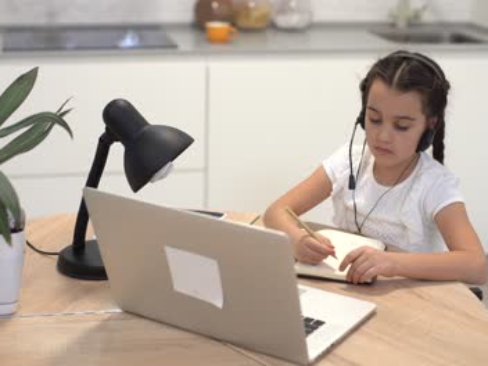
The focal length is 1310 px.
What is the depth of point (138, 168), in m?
2.35
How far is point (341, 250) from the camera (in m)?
2.58
